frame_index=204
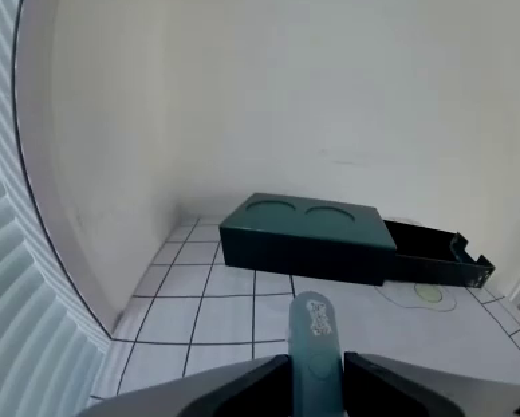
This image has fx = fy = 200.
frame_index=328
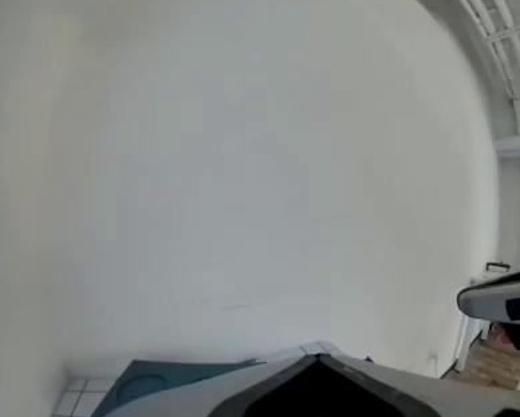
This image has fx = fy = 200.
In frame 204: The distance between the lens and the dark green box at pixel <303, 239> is 25cm.
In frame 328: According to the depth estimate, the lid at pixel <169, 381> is 23cm from the camera.
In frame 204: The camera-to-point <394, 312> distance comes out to 19cm.
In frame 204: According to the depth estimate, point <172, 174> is 43cm from the camera.
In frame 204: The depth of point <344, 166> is 43cm.
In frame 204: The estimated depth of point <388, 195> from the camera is 44cm.
